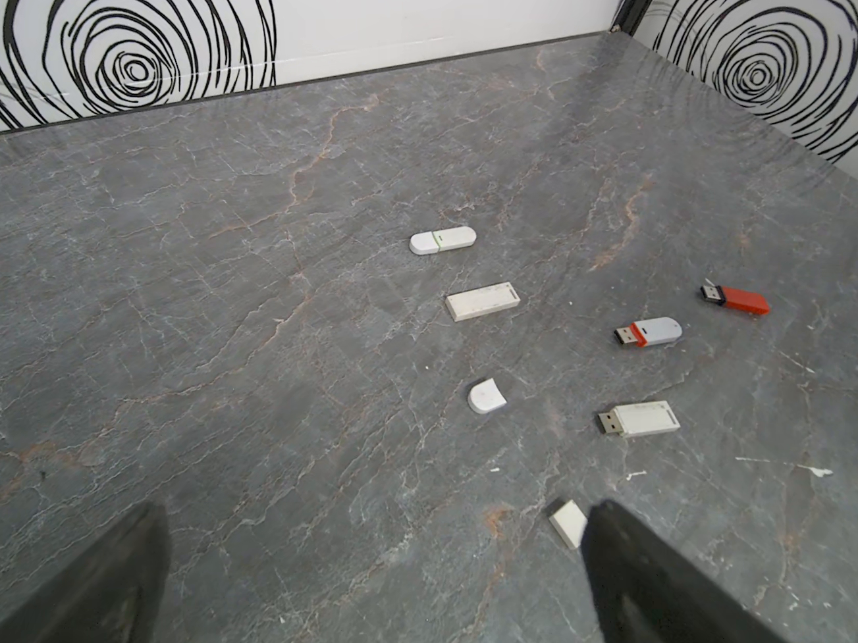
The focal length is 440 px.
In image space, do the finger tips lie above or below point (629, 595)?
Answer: above
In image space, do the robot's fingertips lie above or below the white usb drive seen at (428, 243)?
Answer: below
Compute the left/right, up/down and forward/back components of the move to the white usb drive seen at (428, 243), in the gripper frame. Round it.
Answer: 4 centimetres to the right; 6 centimetres down; 27 centimetres forward
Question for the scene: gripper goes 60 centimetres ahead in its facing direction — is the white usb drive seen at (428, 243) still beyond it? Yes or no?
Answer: no
